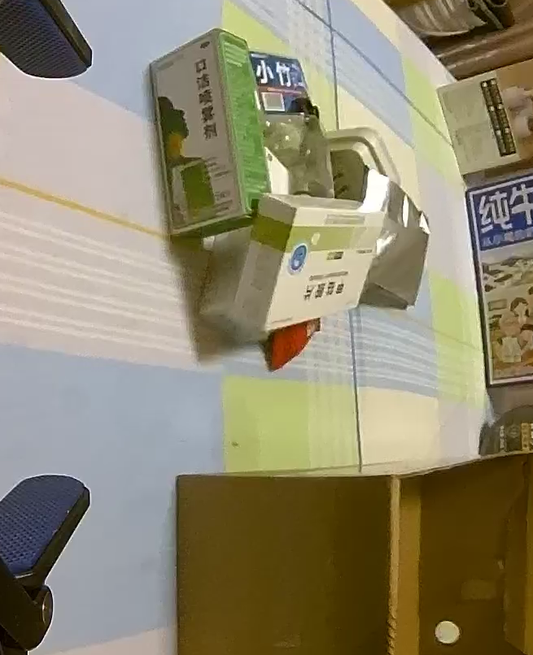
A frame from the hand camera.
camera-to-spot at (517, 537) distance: 19.6in
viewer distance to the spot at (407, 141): 26.4in
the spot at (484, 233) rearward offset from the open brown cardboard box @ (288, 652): 20.5in
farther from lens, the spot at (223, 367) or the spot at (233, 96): the spot at (223, 367)
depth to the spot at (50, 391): 10.5in
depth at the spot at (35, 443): 10.1in
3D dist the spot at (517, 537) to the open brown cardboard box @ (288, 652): 12.6in
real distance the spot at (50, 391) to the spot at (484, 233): 26.2in
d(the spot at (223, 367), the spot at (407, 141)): 16.8in
